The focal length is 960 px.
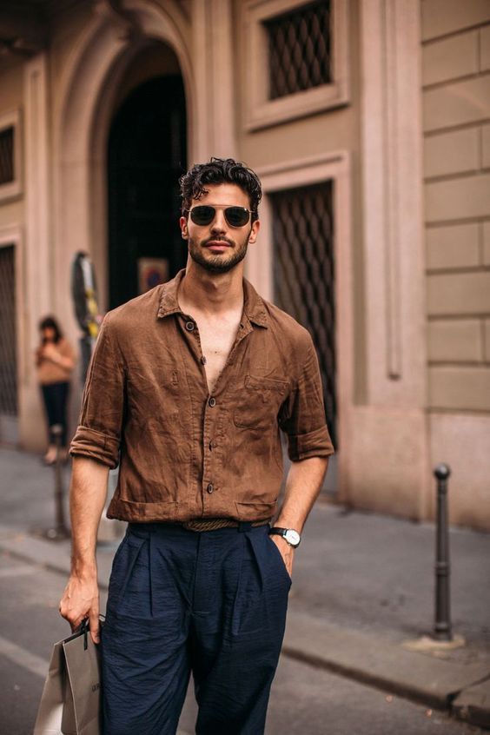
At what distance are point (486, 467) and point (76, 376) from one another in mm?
7210

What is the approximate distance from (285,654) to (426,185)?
4906 mm

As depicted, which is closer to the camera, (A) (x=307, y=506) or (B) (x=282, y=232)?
(A) (x=307, y=506)

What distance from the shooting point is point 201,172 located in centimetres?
264

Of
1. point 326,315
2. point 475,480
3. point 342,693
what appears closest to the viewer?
point 342,693

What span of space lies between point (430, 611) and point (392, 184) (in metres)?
4.40

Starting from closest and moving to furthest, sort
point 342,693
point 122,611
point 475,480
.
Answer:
point 122,611 < point 342,693 < point 475,480

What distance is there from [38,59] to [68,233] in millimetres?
2716

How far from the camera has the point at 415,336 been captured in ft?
29.0

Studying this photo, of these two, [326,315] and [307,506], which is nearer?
[307,506]

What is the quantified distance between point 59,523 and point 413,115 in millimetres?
4884

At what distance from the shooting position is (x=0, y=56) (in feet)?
49.7

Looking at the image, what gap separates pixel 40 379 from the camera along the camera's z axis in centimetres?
1316

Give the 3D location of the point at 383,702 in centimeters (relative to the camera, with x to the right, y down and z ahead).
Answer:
(67, 162, 462)

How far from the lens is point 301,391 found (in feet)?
9.23

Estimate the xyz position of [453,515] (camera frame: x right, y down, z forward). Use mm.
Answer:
(1860, 1318, 8508)

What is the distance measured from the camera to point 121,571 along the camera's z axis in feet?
8.60

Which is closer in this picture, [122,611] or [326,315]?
[122,611]

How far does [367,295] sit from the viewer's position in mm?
9258

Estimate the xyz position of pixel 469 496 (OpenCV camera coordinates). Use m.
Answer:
(1.97, 1.13, 8.38)

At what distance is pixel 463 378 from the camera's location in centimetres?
848

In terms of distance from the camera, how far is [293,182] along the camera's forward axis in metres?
10.1

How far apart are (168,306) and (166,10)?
10250 mm
